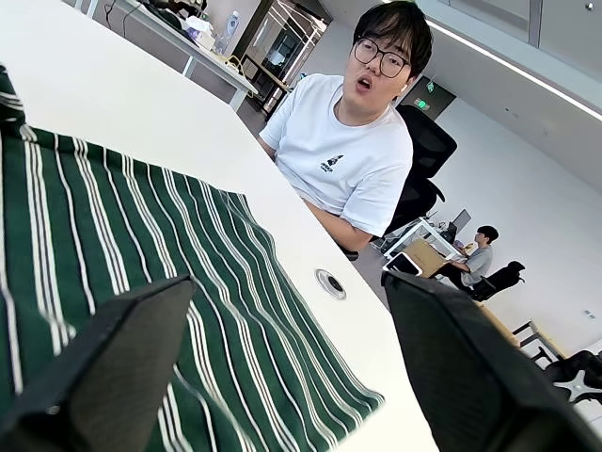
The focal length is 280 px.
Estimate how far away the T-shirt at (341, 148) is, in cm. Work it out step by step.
Real size ≈ 45.5 cm
Edge pixels: (277, 111), (402, 184)
Apparent size = √((402 - 277)² + (184 - 111)²) = 145 px
Depth = focal length × real size / apparent size = 280 × 45.5 / 145 = 87.9 cm
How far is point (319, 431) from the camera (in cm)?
20.3
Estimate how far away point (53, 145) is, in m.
0.23
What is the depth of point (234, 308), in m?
0.23
